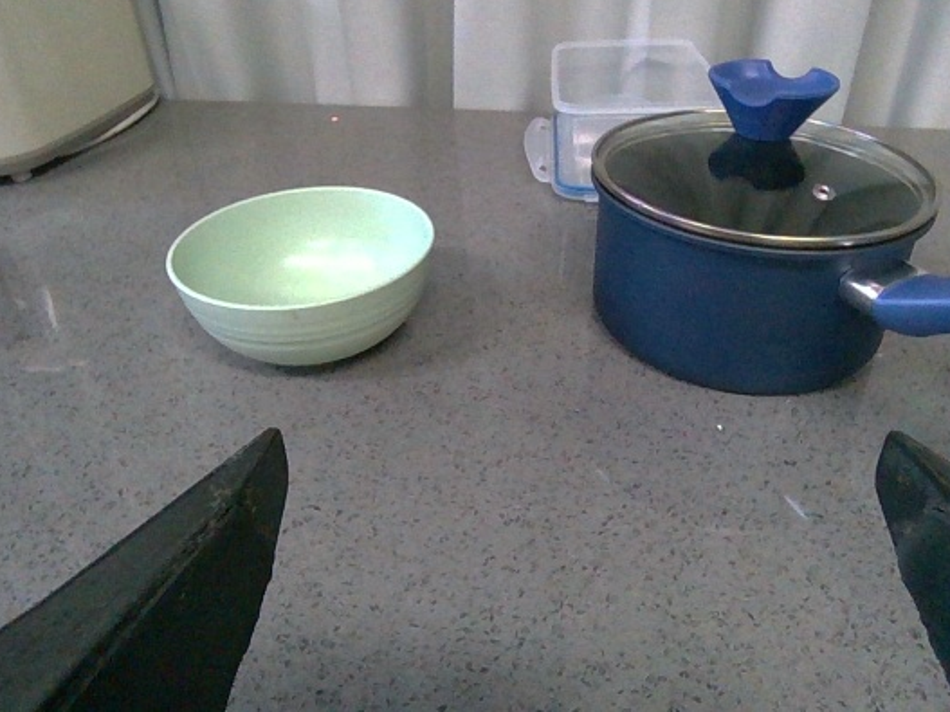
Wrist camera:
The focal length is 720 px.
The green bowl is approximately 0.12 metres in width.
The green bowl sits 0.42 metres from the camera.
